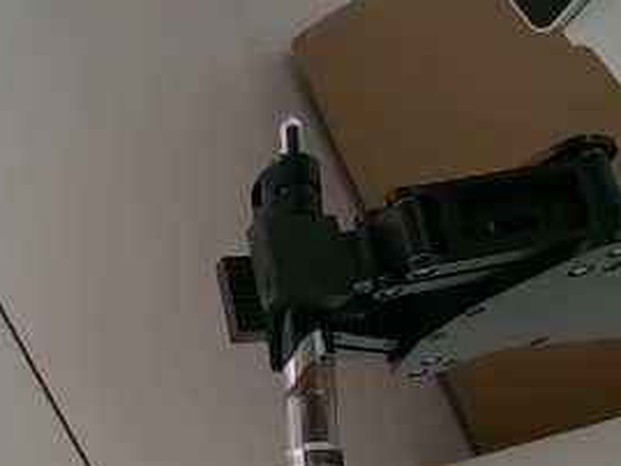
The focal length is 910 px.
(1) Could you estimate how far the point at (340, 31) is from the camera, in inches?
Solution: Looks like 43.1 in.
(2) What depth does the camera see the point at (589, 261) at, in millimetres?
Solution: Its depth is about 193 mm.
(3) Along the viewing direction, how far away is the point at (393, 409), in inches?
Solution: Approximately 40.9 in.
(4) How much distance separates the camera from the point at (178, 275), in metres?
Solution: Roughly 0.808 m from the viewpoint.
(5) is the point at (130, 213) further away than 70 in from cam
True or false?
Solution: False.
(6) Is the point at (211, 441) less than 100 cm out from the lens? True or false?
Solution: True.
